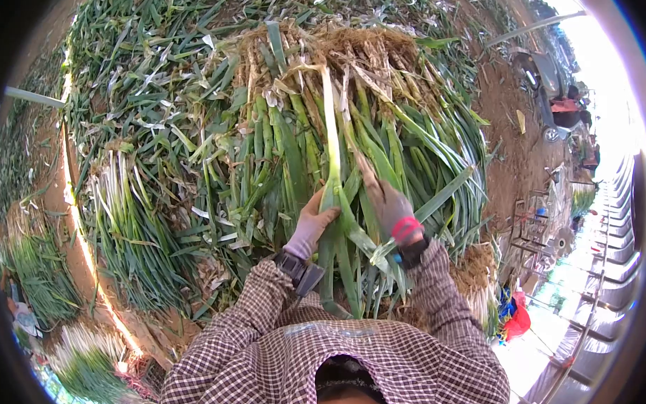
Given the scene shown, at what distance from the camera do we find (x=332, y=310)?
452mm

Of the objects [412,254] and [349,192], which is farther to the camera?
[349,192]

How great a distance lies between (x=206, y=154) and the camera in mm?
910

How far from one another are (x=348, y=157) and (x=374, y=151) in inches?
2.92

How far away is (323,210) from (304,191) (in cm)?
15.9

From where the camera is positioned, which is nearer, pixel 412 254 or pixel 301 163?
pixel 412 254

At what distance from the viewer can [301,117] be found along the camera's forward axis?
0.585m

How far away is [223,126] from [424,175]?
0.794m

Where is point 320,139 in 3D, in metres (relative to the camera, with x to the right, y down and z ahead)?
(-0.007, -0.179, 0.603)

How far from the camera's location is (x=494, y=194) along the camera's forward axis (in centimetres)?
155.7

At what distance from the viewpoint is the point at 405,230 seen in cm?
40.6

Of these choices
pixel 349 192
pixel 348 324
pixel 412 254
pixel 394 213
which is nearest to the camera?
pixel 348 324

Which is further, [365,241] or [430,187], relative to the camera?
[430,187]

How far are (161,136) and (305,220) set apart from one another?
98.6cm

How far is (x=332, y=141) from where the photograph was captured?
492 mm

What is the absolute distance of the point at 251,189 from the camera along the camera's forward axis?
2.072ft

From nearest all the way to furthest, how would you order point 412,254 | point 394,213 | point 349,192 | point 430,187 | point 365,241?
1. point 412,254
2. point 394,213
3. point 365,241
4. point 349,192
5. point 430,187

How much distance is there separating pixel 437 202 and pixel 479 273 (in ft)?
3.834

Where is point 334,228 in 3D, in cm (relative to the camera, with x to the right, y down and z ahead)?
(2.4, 5.7, 45.7)

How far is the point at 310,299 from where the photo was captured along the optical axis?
0.547m

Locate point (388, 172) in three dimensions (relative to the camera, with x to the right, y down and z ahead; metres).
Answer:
(0.172, -0.078, 0.550)

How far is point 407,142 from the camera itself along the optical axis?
2.037ft

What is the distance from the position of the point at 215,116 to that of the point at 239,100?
10.69 inches
